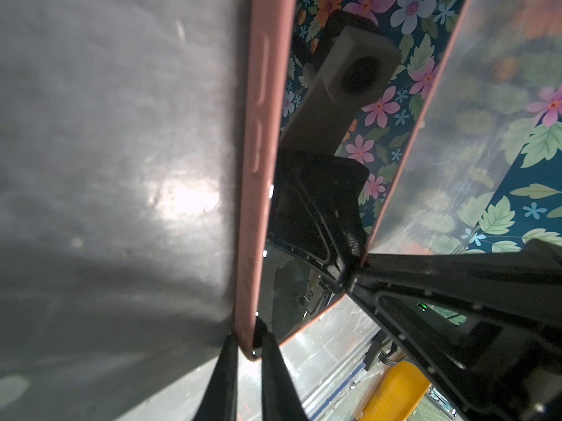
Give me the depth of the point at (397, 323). About 111 mm.
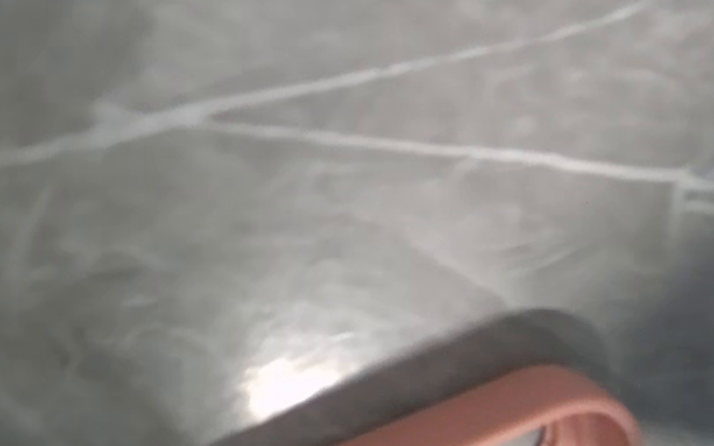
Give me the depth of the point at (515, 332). About 105 mm.
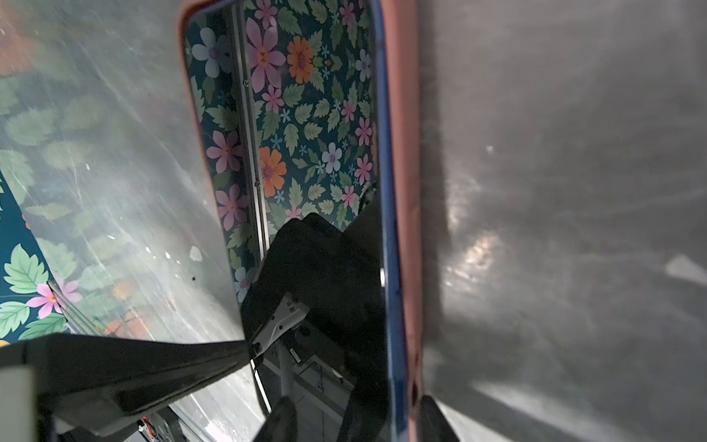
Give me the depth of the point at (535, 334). About 74 mm.
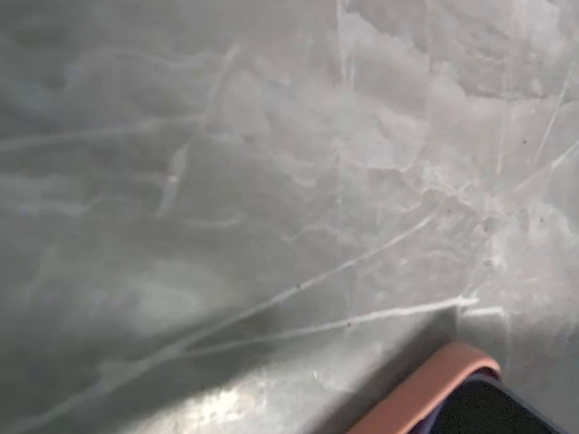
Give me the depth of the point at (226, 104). About 89 mm.
